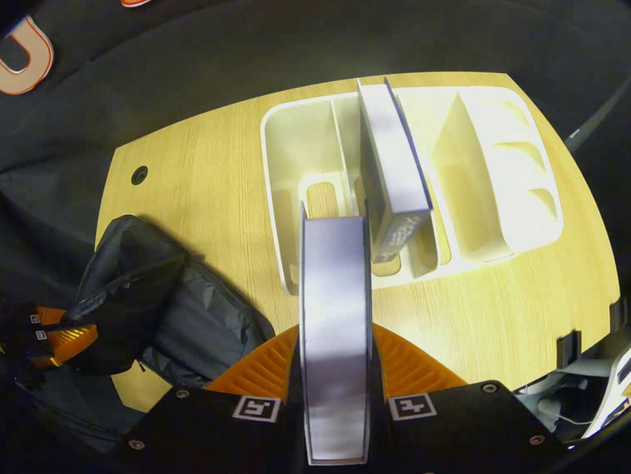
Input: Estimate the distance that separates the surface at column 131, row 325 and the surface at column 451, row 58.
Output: 32.1 inches
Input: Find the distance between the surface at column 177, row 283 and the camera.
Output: 15.5 inches
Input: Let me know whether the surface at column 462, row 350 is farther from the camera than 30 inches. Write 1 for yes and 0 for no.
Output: 0
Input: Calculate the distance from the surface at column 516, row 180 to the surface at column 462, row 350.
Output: 11.2 inches
